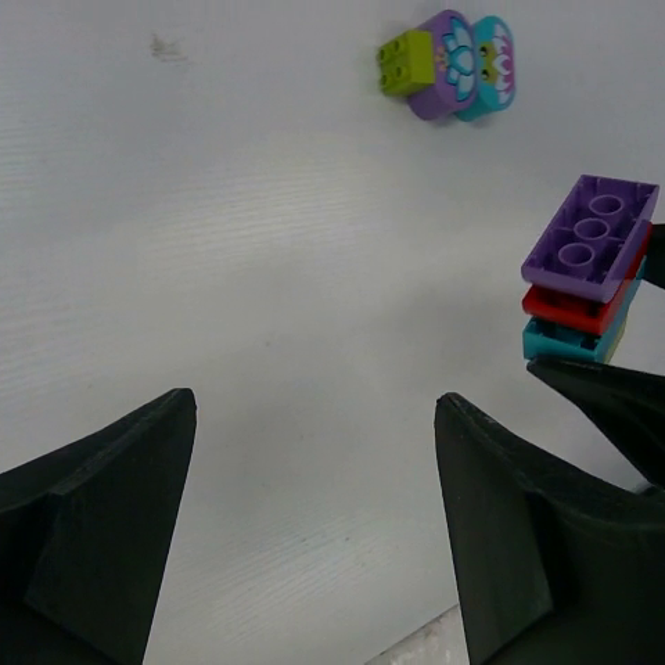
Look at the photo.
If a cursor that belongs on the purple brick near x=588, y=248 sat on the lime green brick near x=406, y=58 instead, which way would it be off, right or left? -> left
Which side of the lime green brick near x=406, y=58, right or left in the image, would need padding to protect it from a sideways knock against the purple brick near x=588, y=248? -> right
